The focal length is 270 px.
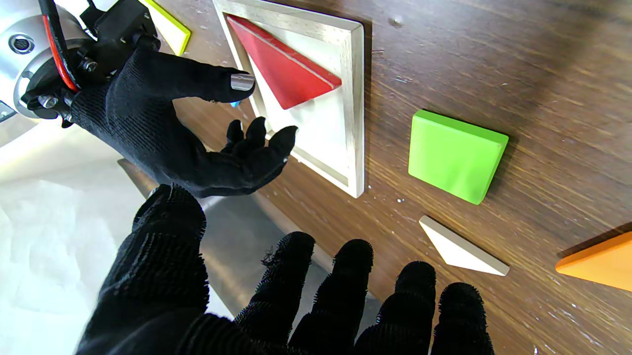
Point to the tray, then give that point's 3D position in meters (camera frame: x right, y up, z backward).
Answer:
[357, 123], at (0.036, 0.049, -0.203)

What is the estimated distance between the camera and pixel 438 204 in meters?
0.203

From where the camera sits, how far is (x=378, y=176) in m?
0.237

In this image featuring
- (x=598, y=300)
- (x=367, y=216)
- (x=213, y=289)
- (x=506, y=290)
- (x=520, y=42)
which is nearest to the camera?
(x=520, y=42)

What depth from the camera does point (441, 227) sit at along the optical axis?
21.6cm

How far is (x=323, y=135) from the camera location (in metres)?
0.260

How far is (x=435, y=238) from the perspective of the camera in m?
0.222

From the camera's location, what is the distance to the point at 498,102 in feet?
0.410

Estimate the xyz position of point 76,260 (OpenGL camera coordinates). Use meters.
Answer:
(-0.566, -0.172, -0.649)

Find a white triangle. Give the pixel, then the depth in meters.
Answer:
(461, 248), 0.205 meters

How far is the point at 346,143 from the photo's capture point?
226 millimetres

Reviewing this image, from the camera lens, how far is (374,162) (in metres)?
0.230

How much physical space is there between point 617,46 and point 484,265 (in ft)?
0.508

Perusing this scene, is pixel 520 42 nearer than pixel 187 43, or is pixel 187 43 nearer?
pixel 520 42

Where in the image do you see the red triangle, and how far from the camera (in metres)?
[289,71], 0.220 metres

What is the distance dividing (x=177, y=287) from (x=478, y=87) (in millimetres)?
147

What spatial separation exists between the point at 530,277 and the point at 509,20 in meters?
0.163

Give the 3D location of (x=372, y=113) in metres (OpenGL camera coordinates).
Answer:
(0.045, 0.054, -0.192)

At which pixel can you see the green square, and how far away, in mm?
(456, 155), 154 mm

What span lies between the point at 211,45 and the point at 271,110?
4.37 inches

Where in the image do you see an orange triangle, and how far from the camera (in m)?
(597, 264), 0.130 m
